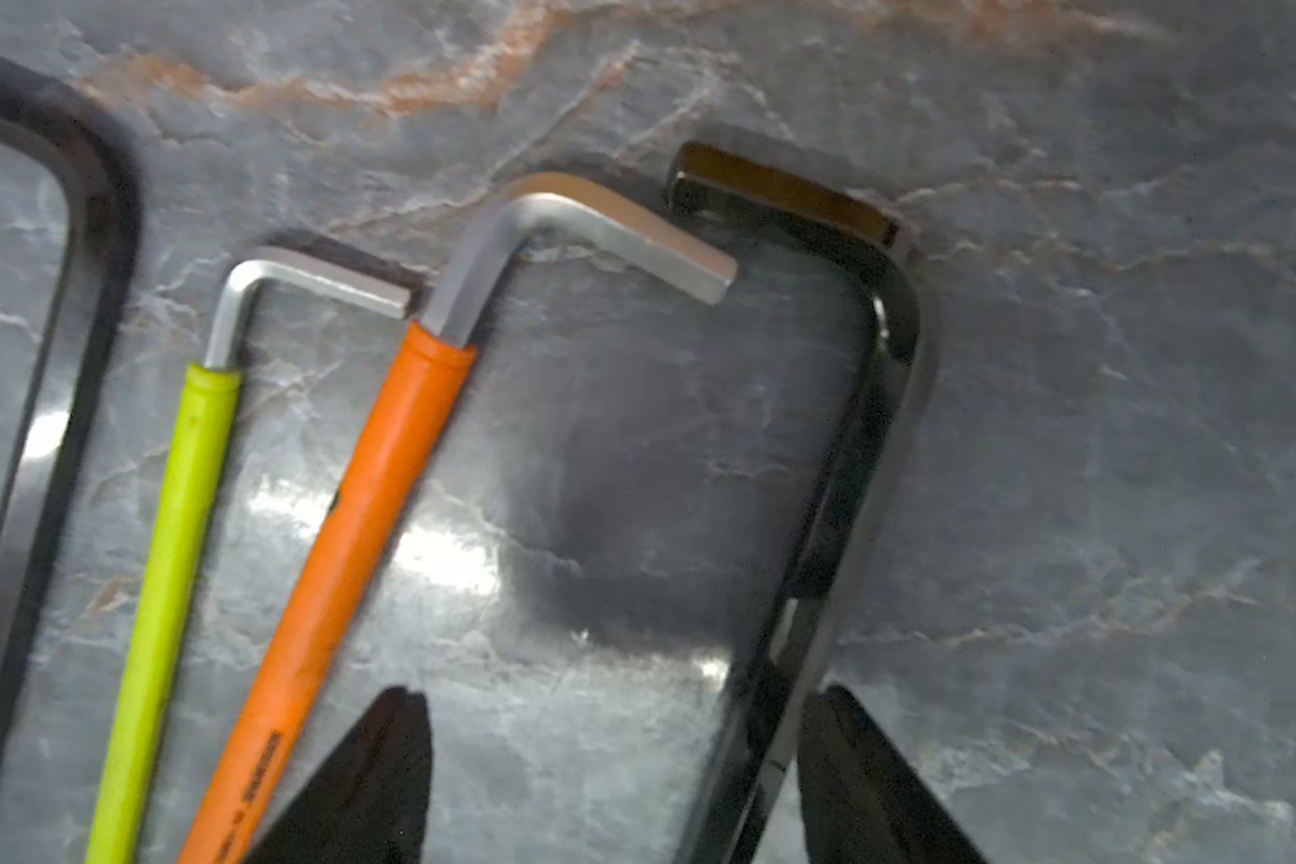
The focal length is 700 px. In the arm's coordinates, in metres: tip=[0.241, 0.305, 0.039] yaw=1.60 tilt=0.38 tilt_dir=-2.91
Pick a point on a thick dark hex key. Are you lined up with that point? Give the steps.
Thick dark hex key: at (723, 187)
Spot straight below the gripper: (617, 636)
Error right in the picture ≈ 0.015 m
Error up in the picture ≈ 0.071 m
Picture right, in the arm's axes = (cos(yaw), sin(yaw)) = (cos(1.60), sin(1.60)) = (-0.029, 1.000)
Picture up, in the arm's axes = (-sin(yaw), cos(yaw)) = (-1.000, -0.029)
Move = error right × picture right + error up × picture up = 0.015 × (-0.029, 1.000) + 0.071 × (-1.000, -0.029) = (-0.071, 0.013) m
Goal = tip + move = (0.241, 0.305) + (-0.071, 0.013) = (0.170, 0.318) m
Distance to move = √((-0.071)² + 0.013²) = 0.072 m
Lined up (within 0.02 m)? 0.072 ≥ 0.02, so no
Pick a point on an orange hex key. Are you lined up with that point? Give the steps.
Orange hex key: at (550, 200)
Spot straight below the gripper: (617, 636)
Error right in the picture ≈ -0.011 m
Error up in the picture ≈ 0.069 m
Picture right, in the arm's axes = (cos(yaw), sin(yaw)) = (cos(1.60), sin(1.60)) = (-0.029, 1.000)
Picture up, in the arm's axes = (-sin(yaw), cos(yaw)) = (-1.000, -0.029)
Move = error right × picture right + error up × picture up = -0.011 × (-0.029, 1.000) + 0.069 × (-1.000, -0.029) = (-0.069, -0.013) m
Goal = tip + move = (0.241, 0.305) + (-0.069, -0.013) = (0.172, 0.292) m
Distance to move = √((-0.069)² + (-0.013)²) = 0.070 m
Lined up (within 0.02 m)? 0.070 ≥ 0.02, so no
